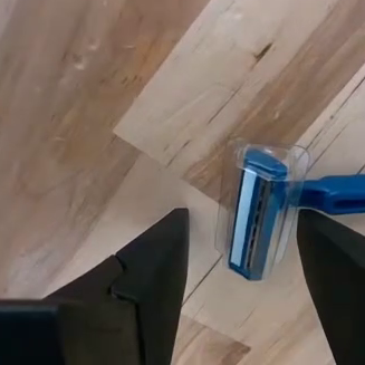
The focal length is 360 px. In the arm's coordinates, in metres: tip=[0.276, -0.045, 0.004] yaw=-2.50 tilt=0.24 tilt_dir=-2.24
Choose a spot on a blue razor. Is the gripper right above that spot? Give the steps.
Blue razor: at (255, 215)
Going straight down, the gripper lands at: (243, 230)
Offset right in the image ≈ -0.001 m
Offset up in the image ≈ 0.011 m
Image right, in the arm's axes = (cos(yaw), sin(yaw)) = (cos(-2.50), sin(-2.50)) = (-0.801, -0.598)
Image up, in the arm's axes = (-sin(yaw), cos(yaw)) = (0.598, -0.801)
Move = offset right · image right + offset up · image up = -0.001 · (-0.801, -0.598) + 0.011 · (0.598, -0.801) = (0.007, -0.008) m
Goal = tip + move = (0.276, -0.045) + (0.007, -0.008) = (0.283, -0.053) m
Distance to move = √(0.007² + (-0.008)²) = 0.011 m
Lined up (within 0.02 m)? 0.011 < 0.02, so yes
